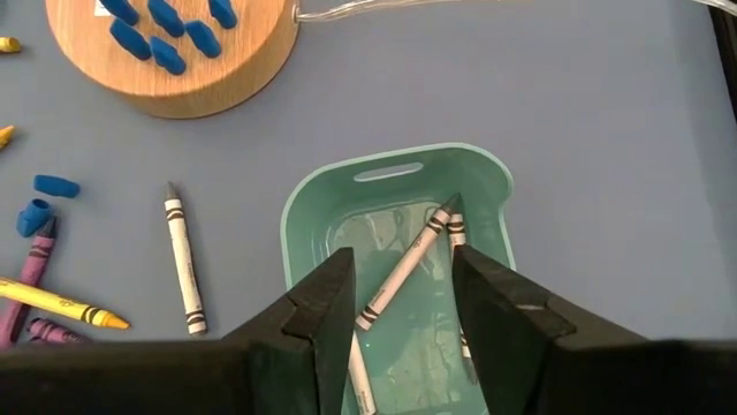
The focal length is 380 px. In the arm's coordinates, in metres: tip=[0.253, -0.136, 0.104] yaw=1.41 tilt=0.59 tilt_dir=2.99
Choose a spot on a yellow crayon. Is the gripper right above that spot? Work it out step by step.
Yellow crayon: pixel (21, 293)
Where the gripper would land: (388, 283)
Error right in the image ≈ -0.203 m
Error up in the image ≈ -0.006 m
Image right, in the arm's axes = (cos(yaw), sin(yaw)) = (cos(1.41), sin(1.41)) = (0.160, 0.987)
Image up, in the arm's axes = (-sin(yaw), cos(yaw)) = (-0.987, 0.160)
Move = error right · image right + error up · image up = -0.203 · (0.160, 0.987) + (-0.006) · (-0.987, 0.160) = (-0.027, -0.201) m
New position = tip + move = (0.253, -0.136) + (-0.027, -0.201) = (0.226, -0.337) m
Length of the move = √((-0.027)² + (-0.201)²) = 0.203 m
Lined up (within 0.02 m)? 0.203 ≥ 0.02, so no
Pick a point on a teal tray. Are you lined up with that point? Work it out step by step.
Teal tray: pixel (362, 205)
Where the gripper would land: (388, 283)
Error right in the image ≈ -0.015 m
Error up in the image ≈ 0.044 m
Image right, in the arm's axes = (cos(yaw), sin(yaw)) = (cos(1.41), sin(1.41)) = (0.160, 0.987)
Image up, in the arm's axes = (-sin(yaw), cos(yaw)) = (-0.987, 0.160)
Move = error right · image right + error up · image up = -0.015 · (0.160, 0.987) + 0.044 · (-0.987, 0.160) = (-0.046, -0.008) m
New position = tip + move = (0.253, -0.136) + (-0.046, -0.008) = (0.207, -0.144) m
Length of the move = √((-0.046)² + (-0.008)²) = 0.047 m
Lined up (within 0.02 m)? 0.047 ≥ 0.02, so no
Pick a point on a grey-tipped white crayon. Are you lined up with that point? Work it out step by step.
Grey-tipped white crayon: pixel (456, 225)
Where the gripper would land: (388, 283)
Error right in the image ≈ 0.038 m
Error up in the image ≈ 0.033 m
Image right, in the arm's axes = (cos(yaw), sin(yaw)) = (cos(1.41), sin(1.41)) = (0.160, 0.987)
Image up, in the arm's axes = (-sin(yaw), cos(yaw)) = (-0.987, 0.160)
Move = error right · image right + error up · image up = 0.038 · (0.160, 0.987) + 0.033 · (-0.987, 0.160) = (-0.026, 0.043) m
New position = tip + move = (0.253, -0.136) + (-0.026, 0.043) = (0.227, -0.093) m
Length of the move = √((-0.026)² + 0.043²) = 0.050 m
Lined up (within 0.02 m)? 0.050 ≥ 0.02, so no
